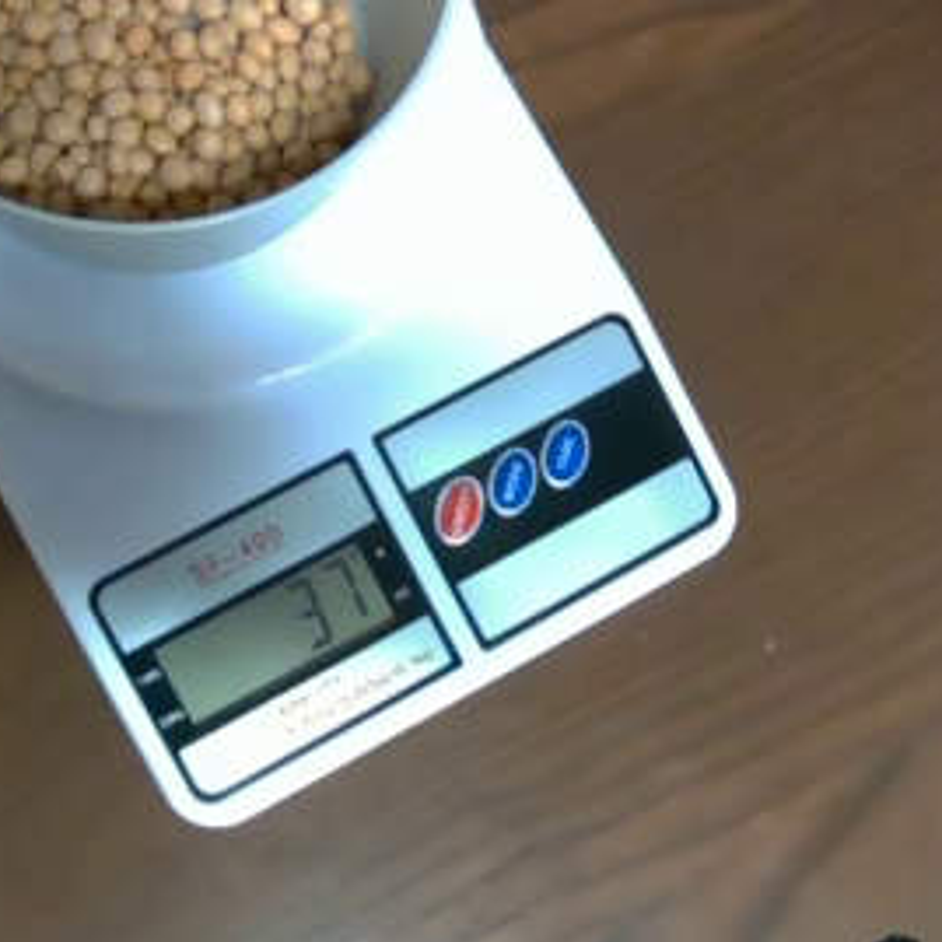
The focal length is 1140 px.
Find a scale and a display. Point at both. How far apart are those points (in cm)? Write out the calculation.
Scale: pixel (348, 453), depth ≈ 25.9 cm
Display: pixel (323, 607), depth ≈ 25.7 cm
Offset in the image plane ≈ 3.5 cm
Depth offset = 25.9 - 25.7 = 0.2 cm
Total distance = sqrt(offset in the image plane^2 + depth offset^2) = sqrt(3.5^2 + 0.2^2) = 3.5 cm
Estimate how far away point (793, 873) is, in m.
0.277
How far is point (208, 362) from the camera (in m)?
0.240
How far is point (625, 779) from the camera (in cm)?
27.6
